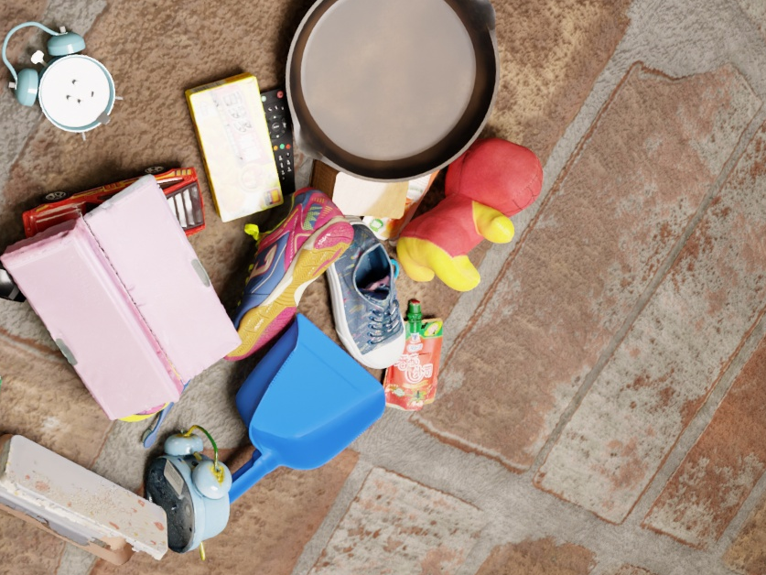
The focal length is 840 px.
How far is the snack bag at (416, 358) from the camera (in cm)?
115.4
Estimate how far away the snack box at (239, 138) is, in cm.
92.4
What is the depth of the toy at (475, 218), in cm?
103.4
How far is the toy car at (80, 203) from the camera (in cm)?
88.5
